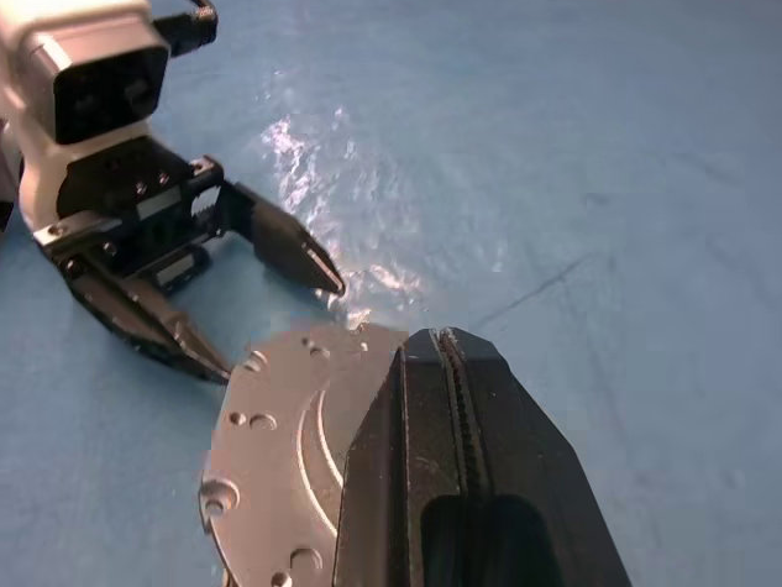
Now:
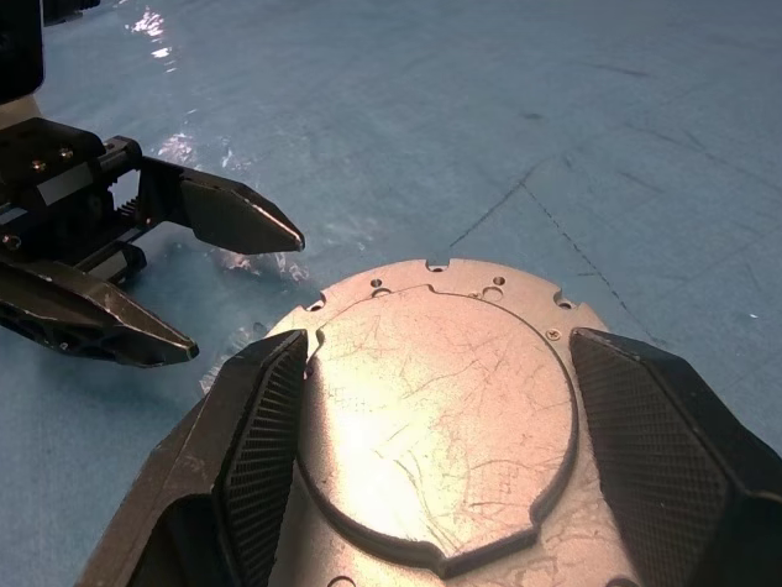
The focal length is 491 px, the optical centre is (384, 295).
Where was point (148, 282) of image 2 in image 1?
[209, 282]
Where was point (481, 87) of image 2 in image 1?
[556, 155]
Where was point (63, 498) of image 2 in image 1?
[104, 472]
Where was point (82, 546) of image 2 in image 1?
[111, 518]
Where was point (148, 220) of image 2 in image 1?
[218, 231]
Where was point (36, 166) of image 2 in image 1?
[139, 189]
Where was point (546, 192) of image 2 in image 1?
[583, 291]
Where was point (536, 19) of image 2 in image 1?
[635, 88]
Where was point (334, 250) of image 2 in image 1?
[373, 297]
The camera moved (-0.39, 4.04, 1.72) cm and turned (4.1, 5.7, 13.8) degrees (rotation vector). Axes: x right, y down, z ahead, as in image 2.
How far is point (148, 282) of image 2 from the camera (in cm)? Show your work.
In image 1: (209, 282)
Lens distortion: small
Without the rotation = (209, 282) rotated by (-4.1, -5.7, -13.8) degrees = (158, 367)
Shift in y = 367 - 282 = 85 px
Pixels from centre = 367 - 295 = 72 px
Depth = (focal length * move down - pixels from centre * move ahead) / shift = (491 * 4.04 - 72 * 1.72) / 85 = (1983.64 - 123.84) / 85 = 1859.8 / 85 = 21.9 cm
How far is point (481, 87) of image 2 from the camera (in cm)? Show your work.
In image 1: (556, 155)
Lens distortion: small
Without the rotation = (556, 155) rotated by (-4.1, -5.7, -13.8) degrees = (468, 166)
Shift in y = 166 - 87 = 79 px
Pixels from centre = 166 - 295 = -129 px
Depth = (focal length * move down - pixels from centre * move ahead) / shift = (491 * 4.04 - (-129) * 1.72) / 79 = (1983.64 - (-221.88)) / 79 = 2205.52 / 79 = 27.9 cm
